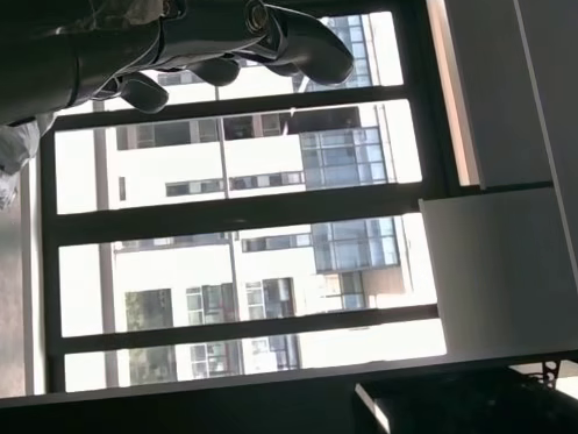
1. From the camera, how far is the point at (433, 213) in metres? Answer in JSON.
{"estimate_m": 1.95}
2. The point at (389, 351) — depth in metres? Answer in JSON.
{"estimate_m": 1.98}
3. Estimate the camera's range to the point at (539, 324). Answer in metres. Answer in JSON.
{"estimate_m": 1.88}
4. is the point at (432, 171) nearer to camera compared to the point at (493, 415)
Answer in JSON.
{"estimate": false}
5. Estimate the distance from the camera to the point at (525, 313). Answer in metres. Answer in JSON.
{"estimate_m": 1.88}
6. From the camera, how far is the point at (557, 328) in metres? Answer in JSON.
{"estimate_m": 1.87}
